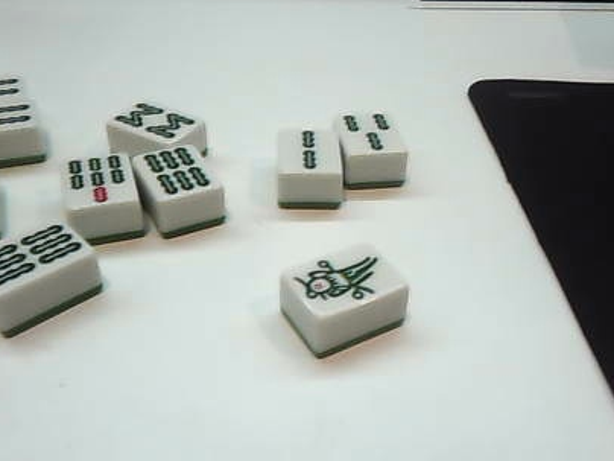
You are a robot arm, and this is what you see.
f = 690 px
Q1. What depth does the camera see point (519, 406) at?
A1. 10.0 in

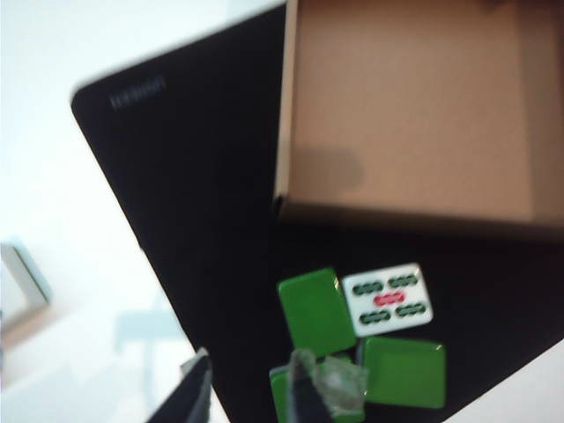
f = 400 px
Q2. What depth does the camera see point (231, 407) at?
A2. 8.7 in

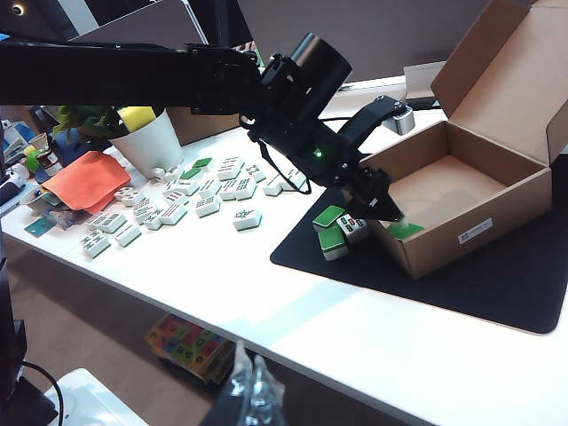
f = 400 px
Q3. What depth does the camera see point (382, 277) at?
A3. 19.4 in

